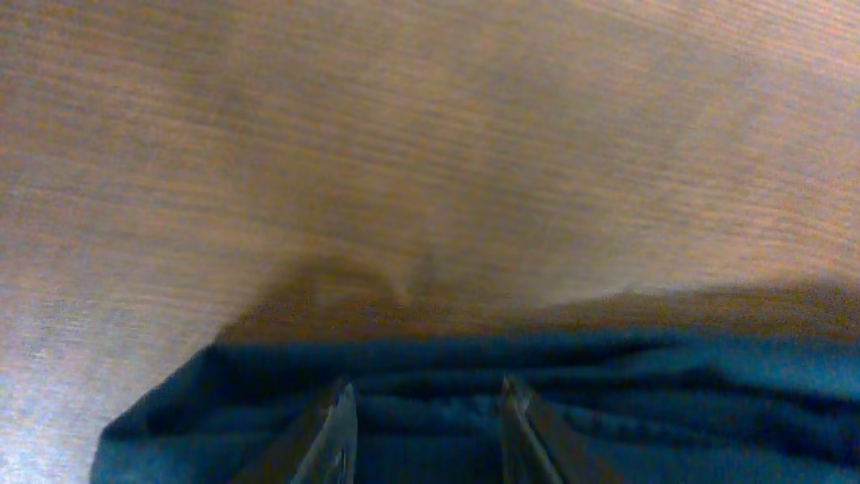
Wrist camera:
How much reach is still needed along the approach axis to get level with the dark bluish cloth at <694, 409>? Reply in plain English.
Along the tool axis, the dark bluish cloth at <694, 409> sits beyond the tool tip by 0.035m.
Which side of the fingers is the dark bluish cloth at <694, 409> on, and how far over? Reply in plain English.
Taken left-right from the claw, the dark bluish cloth at <694, 409> is located 0.089m to the right.
Looking at the wrist feed, should the fingers be moved up or down to point at the dark bluish cloth at <694, 409>? Reply in plain English.
In the gripper's camera frame, the direction toward the dark bluish cloth at <694, 409> is down.
